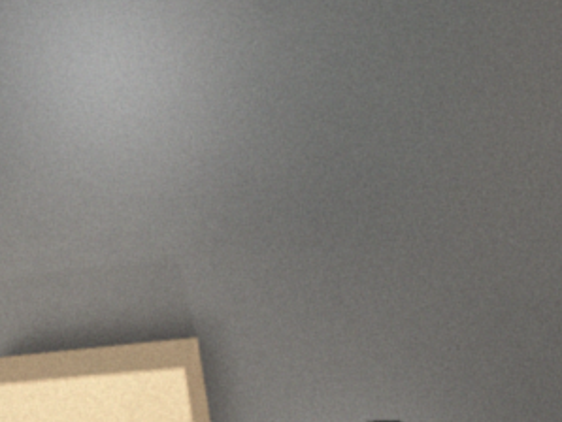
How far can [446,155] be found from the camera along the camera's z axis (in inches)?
8.31

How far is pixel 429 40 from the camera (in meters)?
0.21

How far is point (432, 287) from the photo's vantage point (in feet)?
0.70

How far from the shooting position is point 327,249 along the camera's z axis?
21.3cm

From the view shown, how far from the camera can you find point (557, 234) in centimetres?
21.4
